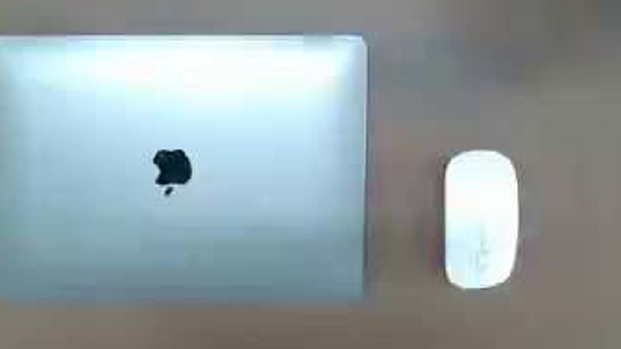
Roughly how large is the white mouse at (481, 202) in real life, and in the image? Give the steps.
Physical size ≈ 11.1 cm
Endpoints: (481, 152), (481, 288)
Size in pixels = 288 − 152 = 136 px
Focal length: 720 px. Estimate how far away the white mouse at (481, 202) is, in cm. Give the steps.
Distance from the camera = focal length × physical size ÷ size in pixels = 720 × 11.1 ÷ 136 = 58.8 cm
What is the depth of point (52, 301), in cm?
59.5
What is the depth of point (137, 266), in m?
0.586
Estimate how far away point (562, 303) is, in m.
0.601
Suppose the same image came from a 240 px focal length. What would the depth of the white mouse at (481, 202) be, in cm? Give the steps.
Distance from the camera = focal length × physical size ÷ size in pixels = 240 × 11.1 ÷ 136 = 19.6 cm
